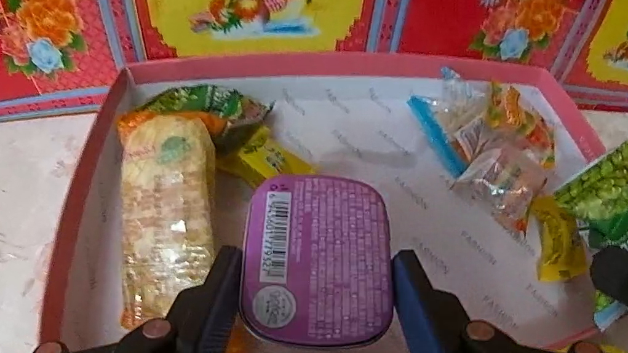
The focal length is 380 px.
- the purple tin at <318, 268> width: 45mm
